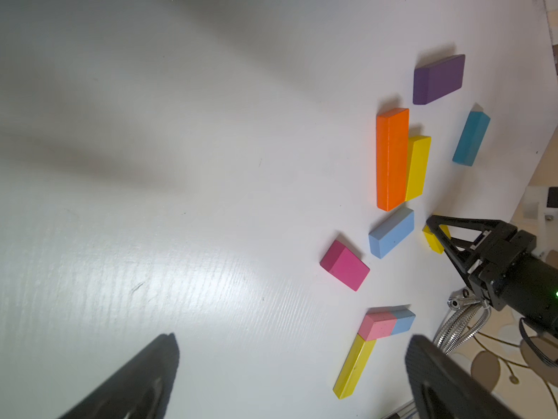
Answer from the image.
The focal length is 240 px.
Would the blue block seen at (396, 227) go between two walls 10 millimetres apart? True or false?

false

